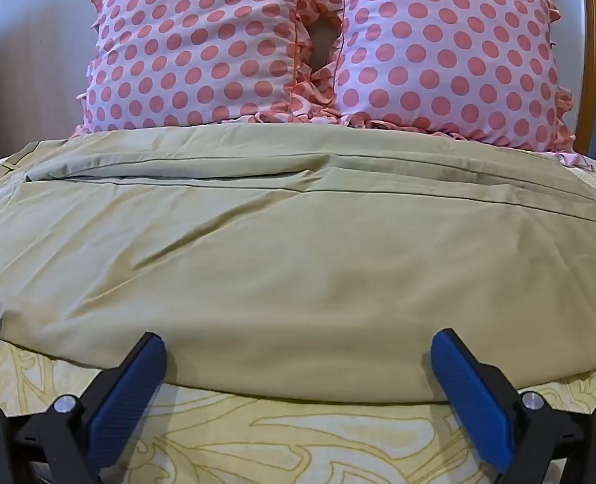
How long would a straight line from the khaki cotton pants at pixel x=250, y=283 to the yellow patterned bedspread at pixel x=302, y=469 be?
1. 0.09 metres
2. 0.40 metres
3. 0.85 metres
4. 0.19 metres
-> 1
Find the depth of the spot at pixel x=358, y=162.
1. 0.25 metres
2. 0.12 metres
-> 1
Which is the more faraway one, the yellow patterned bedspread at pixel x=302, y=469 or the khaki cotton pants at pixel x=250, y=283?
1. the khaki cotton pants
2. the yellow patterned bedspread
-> 1
